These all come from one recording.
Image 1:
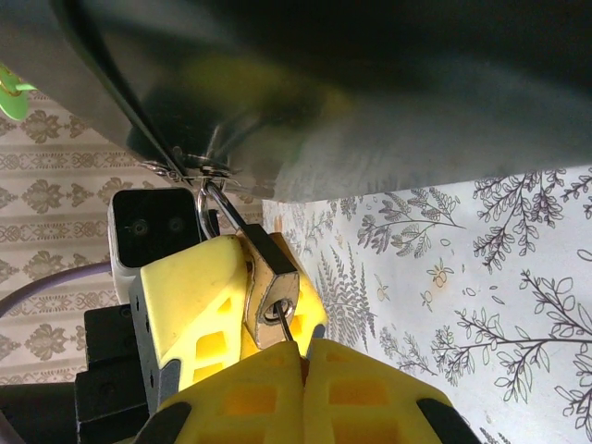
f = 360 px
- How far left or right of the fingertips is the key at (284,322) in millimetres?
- Roughly 5mm to the left for the key at (284,322).
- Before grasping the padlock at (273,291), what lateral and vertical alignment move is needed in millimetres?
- Roughly 8mm to the left and 12mm up.
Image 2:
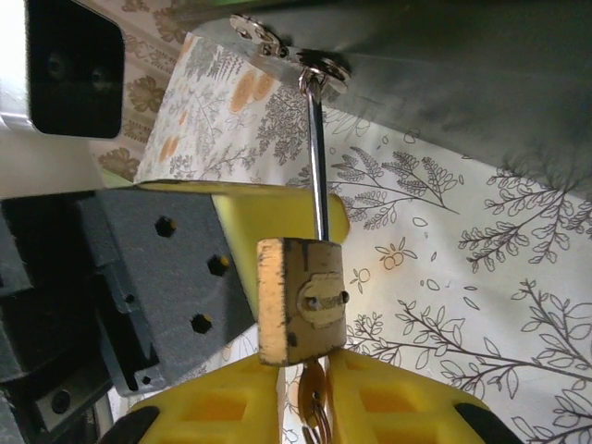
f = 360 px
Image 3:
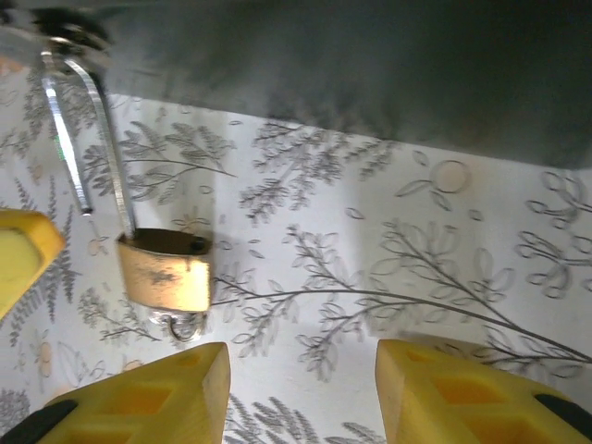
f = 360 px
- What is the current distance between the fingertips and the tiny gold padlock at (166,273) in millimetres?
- Approximately 52mm.
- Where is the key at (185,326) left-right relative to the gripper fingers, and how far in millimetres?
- About 44mm to the left, I think.
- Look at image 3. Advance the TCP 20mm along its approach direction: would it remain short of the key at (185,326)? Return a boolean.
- True
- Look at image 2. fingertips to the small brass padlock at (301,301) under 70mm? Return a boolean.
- True
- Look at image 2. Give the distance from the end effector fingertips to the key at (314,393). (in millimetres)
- approx 9mm
